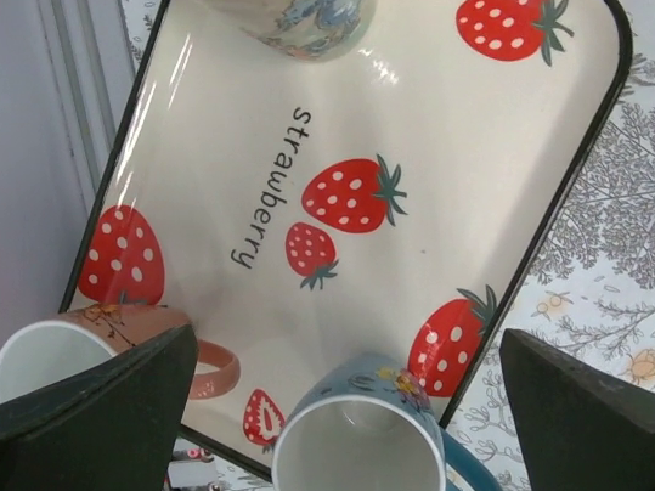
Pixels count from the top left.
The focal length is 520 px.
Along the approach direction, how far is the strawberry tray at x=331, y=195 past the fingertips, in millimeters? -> about 169 millimeters
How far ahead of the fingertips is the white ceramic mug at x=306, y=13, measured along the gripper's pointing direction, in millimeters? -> about 141 millimeters
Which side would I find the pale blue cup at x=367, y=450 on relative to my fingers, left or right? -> right
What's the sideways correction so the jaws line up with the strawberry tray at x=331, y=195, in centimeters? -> left 1.2 centimeters
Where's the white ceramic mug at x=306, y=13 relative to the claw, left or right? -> left
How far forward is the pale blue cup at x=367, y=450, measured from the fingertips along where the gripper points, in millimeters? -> about 41 millimeters
